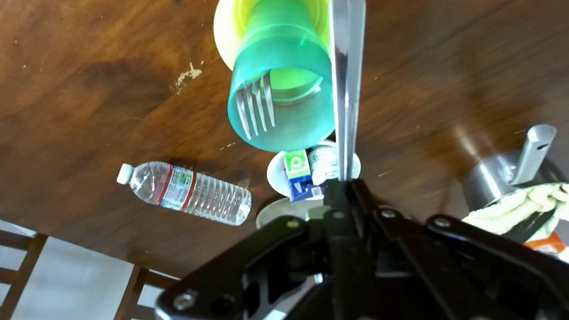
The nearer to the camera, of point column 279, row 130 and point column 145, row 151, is point column 279, row 130.
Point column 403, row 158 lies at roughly 50.0 cm from the camera.
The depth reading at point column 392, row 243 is 10.6 cm.
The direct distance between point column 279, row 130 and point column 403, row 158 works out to 30.0 cm.
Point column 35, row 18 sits 32.4 cm from the camera.
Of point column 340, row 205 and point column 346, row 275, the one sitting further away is point column 340, row 205.
